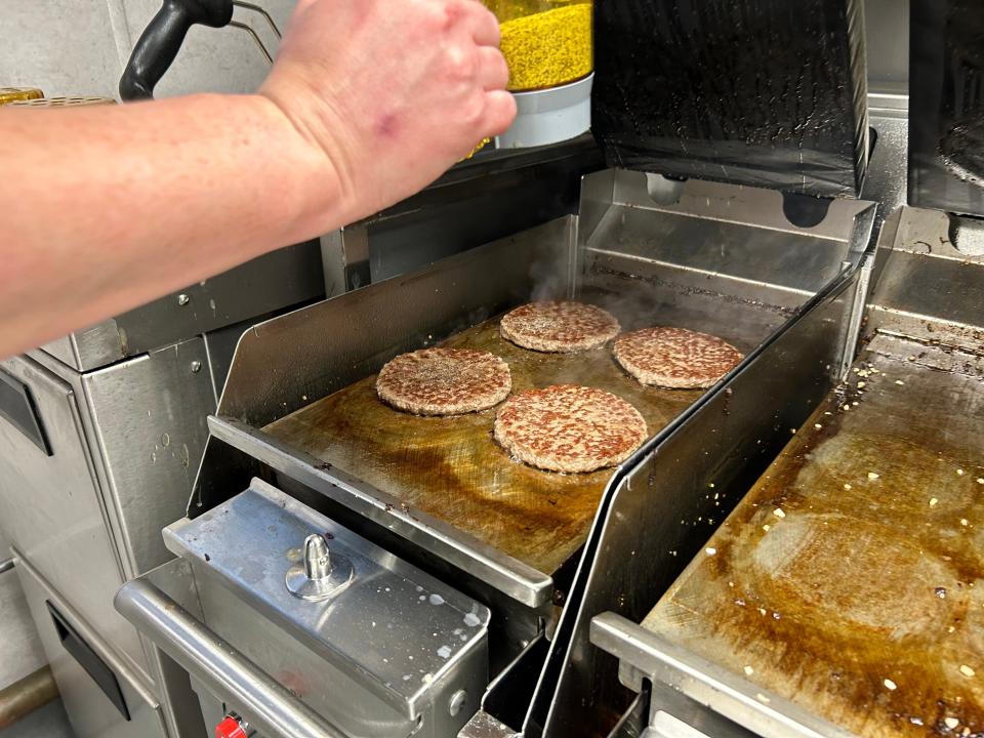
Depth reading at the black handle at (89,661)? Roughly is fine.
86 centimeters.
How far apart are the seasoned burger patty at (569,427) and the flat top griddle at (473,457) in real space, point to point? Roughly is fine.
7 centimeters.
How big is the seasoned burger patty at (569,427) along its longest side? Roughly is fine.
11 centimeters.
